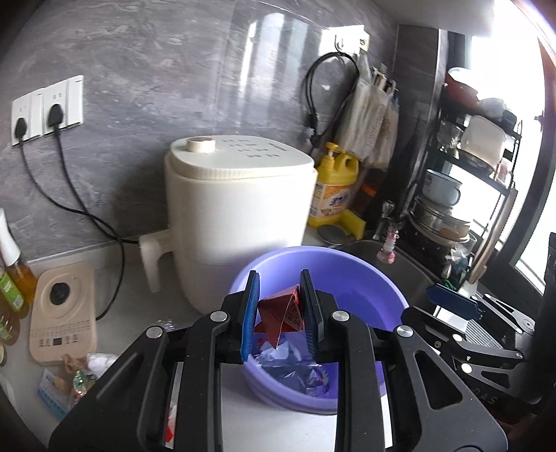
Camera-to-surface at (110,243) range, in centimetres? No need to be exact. 35 cm.
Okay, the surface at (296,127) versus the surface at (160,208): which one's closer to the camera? The surface at (160,208).
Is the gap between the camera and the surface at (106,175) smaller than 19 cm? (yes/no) No.
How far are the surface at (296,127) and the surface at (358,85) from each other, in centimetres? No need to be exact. 21 cm.
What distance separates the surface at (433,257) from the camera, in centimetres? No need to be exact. 51 cm.
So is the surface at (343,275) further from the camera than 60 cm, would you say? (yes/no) No.
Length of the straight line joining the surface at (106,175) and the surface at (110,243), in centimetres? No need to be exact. 15 cm.
